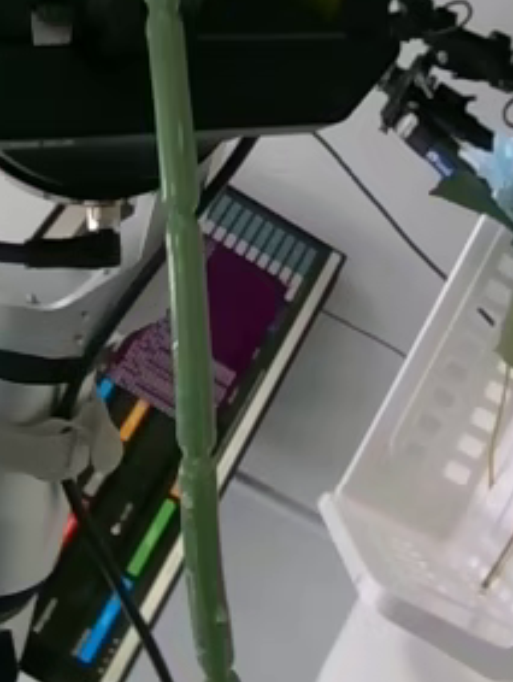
the surface at [222, 259] camera distance:
220 cm
depth at the surface at [367, 143]:
225 cm
camera depth of the surface at [232, 468]:
207 cm
the surface at [302, 297] observed depth:
222 cm
the surface at [319, 222] distance from viewpoint:
232 cm
the surface at [376, 656] observed depth:
89 cm
the surface at [338, 198] depth estimate:
231 cm
